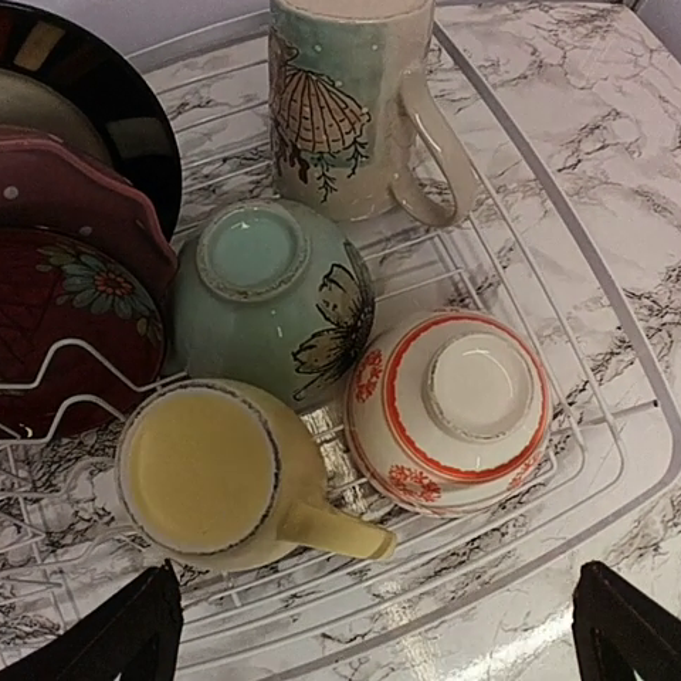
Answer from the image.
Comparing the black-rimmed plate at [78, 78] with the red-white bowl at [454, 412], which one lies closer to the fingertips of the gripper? the red-white bowl
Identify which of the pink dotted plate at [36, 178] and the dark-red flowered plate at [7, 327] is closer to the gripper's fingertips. the pink dotted plate
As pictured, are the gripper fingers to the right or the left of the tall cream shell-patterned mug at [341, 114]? right
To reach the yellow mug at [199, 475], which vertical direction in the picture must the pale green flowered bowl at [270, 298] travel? down
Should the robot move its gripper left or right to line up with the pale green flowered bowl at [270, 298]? left
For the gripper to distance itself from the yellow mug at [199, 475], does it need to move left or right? right
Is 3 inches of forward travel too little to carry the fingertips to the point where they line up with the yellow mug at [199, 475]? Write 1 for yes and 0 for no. 0
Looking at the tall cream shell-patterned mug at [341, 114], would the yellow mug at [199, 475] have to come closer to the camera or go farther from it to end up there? farther
